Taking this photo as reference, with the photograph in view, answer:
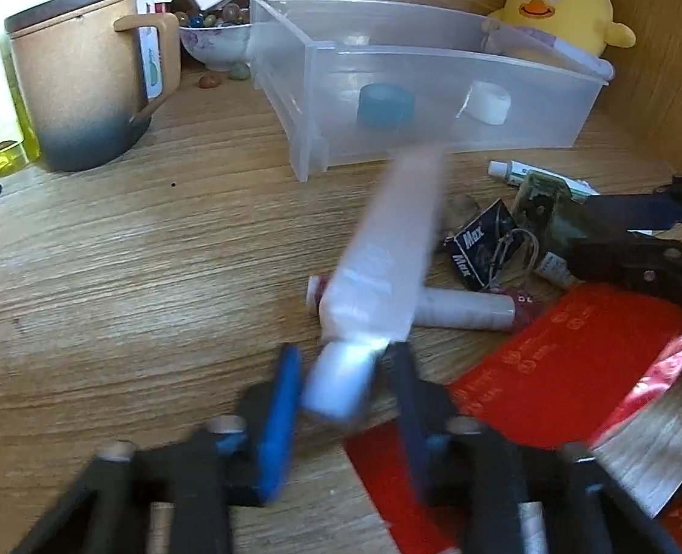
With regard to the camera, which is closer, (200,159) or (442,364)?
(442,364)

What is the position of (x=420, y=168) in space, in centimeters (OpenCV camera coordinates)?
(4.0, -5.4, 17.7)

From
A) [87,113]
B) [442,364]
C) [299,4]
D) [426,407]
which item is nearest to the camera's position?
[426,407]

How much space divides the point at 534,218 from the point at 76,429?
0.221 metres

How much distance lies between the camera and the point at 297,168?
0.196 m

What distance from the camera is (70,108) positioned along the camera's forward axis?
0.154 meters

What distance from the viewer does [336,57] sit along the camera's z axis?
5.81 inches

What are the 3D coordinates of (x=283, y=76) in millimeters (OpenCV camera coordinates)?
(-33, -114, 190)

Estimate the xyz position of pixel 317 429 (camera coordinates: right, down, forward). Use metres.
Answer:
(-0.008, 0.051, 0.116)

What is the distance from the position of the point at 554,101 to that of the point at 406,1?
0.853 ft

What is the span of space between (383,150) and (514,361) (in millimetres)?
144

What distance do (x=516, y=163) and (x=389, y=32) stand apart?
0.184m

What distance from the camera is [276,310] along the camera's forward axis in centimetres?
14.6

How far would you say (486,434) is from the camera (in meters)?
0.073

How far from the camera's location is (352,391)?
0.331 ft

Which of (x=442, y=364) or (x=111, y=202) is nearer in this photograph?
(x=442, y=364)

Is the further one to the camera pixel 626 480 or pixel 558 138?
pixel 558 138

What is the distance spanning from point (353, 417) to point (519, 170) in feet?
0.616

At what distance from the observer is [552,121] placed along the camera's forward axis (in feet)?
0.782

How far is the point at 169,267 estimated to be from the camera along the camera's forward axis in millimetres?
153

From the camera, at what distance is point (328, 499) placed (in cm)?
10.2

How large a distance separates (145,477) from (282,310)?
0.090m

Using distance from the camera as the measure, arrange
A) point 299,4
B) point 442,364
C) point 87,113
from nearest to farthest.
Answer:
1. point 442,364
2. point 87,113
3. point 299,4
